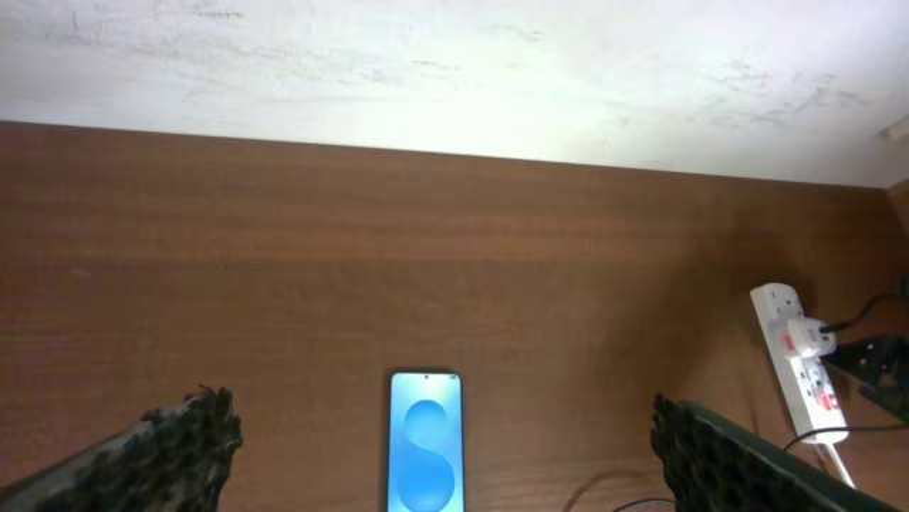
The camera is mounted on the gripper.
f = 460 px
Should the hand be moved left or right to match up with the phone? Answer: left
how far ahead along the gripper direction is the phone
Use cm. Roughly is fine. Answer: 27
